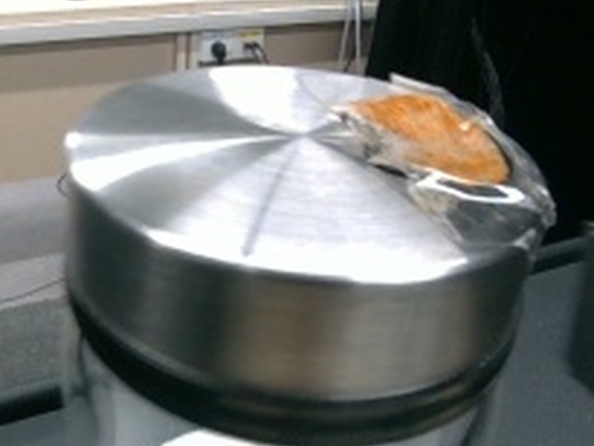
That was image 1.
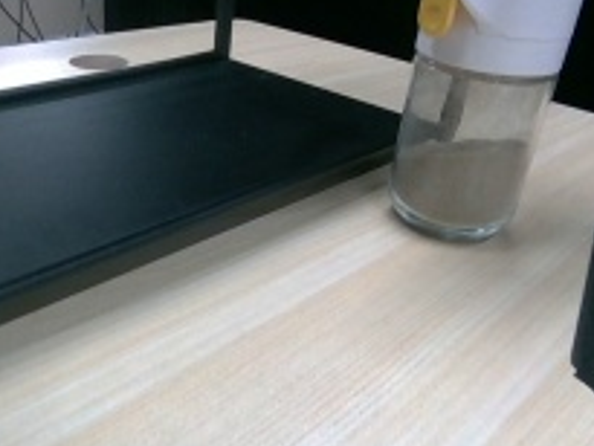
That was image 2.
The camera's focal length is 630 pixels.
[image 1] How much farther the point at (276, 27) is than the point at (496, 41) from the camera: 0.26 m.
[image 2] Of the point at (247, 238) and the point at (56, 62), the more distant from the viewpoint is the point at (56, 62).
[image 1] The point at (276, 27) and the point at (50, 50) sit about 0.60 m from each other.
